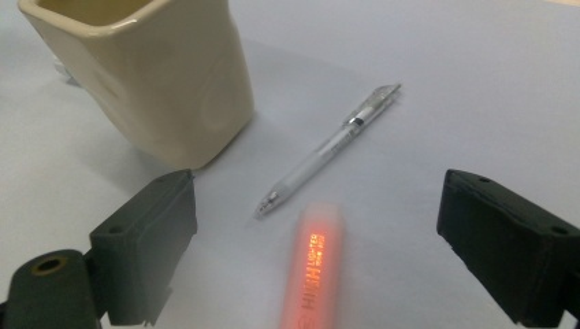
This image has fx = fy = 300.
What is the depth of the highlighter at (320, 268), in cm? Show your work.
Physical size ≈ 2.4 cm
Endpoints: (291, 263), (339, 272)
Apparent size = √((339 − 291)² + (272 − 263)²) = 49 px
Depth = focal length × physical size ÷ apparent size = 300 × 2.4 ÷ 49 = 14.7 cm
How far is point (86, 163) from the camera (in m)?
0.220
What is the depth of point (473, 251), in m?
0.082
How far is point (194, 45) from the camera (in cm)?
14.8
